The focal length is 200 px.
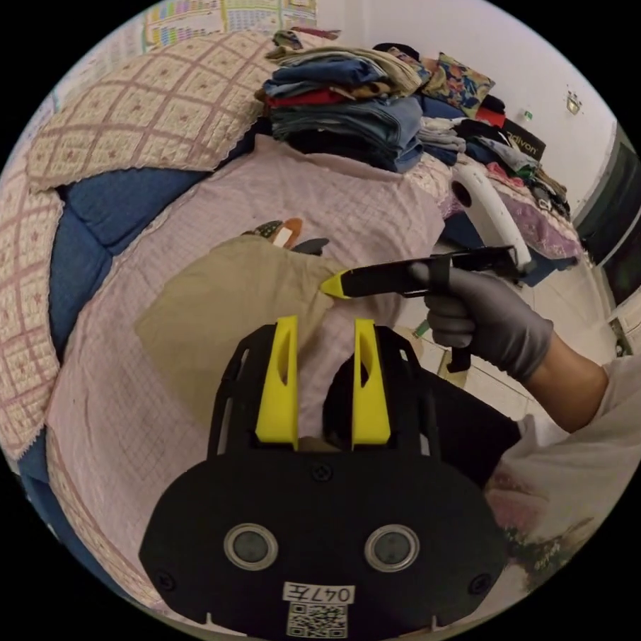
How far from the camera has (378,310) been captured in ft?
1.44

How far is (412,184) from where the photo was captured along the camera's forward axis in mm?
588

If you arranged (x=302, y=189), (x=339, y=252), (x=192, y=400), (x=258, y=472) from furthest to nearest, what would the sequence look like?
(x=302, y=189) > (x=339, y=252) > (x=192, y=400) > (x=258, y=472)

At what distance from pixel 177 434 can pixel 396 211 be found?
0.81m

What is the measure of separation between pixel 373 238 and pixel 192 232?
22.94 inches

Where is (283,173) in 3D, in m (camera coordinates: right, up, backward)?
(-0.152, 0.583, -0.653)

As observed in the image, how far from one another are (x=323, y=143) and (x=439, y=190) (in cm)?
57.1

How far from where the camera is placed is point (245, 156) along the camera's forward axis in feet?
2.47

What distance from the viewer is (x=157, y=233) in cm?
57.8

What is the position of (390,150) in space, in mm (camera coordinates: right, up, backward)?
(246, 611, -524)

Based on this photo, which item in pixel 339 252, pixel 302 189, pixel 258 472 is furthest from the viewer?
pixel 302 189

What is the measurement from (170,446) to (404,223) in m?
0.82

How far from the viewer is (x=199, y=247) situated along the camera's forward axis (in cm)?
51.4

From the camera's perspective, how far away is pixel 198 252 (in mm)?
505

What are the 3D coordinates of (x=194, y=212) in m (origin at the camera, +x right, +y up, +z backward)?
(-0.481, 0.406, -0.594)

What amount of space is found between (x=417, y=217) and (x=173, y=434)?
874 mm

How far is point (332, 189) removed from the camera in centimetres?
59.0

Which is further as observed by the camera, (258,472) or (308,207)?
(308,207)

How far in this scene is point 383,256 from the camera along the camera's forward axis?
0.48 metres

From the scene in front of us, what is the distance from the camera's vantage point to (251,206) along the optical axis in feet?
1.88

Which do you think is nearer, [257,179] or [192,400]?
[192,400]

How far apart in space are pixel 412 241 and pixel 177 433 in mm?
748
